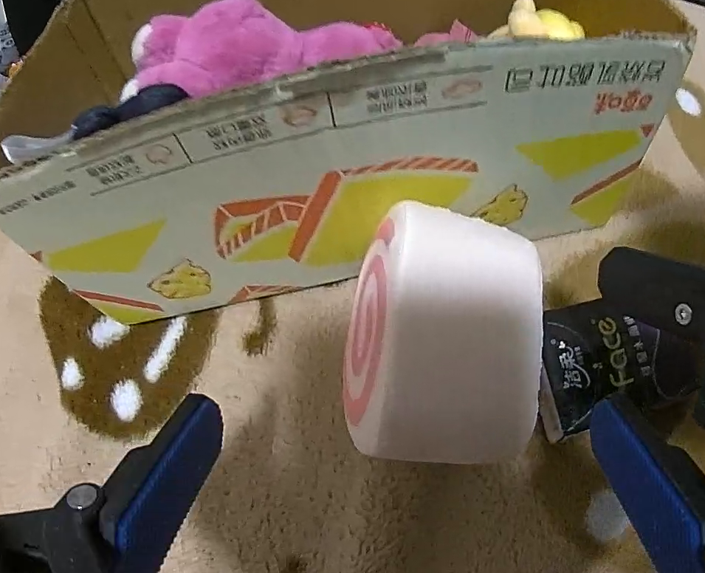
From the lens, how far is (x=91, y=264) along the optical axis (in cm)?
14.9

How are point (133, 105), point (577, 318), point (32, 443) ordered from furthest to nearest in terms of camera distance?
1. point (32, 443)
2. point (577, 318)
3. point (133, 105)

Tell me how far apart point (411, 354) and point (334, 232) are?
2.31 inches

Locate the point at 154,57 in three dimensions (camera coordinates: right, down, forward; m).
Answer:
(-0.081, -0.088, 0.152)

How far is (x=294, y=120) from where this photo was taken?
10.9cm

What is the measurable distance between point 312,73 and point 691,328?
0.104 meters

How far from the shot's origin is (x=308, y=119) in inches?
4.34

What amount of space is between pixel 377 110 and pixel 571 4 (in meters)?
0.135

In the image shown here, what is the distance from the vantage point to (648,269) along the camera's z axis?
0.326 ft

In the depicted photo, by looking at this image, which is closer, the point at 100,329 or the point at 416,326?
the point at 416,326

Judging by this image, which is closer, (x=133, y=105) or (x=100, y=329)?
(x=133, y=105)

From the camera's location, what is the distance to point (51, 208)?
0.118 metres

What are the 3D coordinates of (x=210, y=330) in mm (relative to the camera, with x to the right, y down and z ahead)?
(-63, 20, 196)

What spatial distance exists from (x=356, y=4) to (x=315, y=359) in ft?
0.601

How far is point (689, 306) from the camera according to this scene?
81 millimetres

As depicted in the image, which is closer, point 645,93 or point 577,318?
point 645,93

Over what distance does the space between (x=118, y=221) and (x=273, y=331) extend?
0.269 ft

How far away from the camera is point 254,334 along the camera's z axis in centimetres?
19.2

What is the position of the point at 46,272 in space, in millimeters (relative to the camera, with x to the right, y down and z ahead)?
(-177, -6, 219)

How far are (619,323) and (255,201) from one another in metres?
0.132

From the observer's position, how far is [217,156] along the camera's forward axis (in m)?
0.116

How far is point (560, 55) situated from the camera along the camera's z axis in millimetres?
98

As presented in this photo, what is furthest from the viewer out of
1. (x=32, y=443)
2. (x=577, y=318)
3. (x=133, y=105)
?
(x=32, y=443)
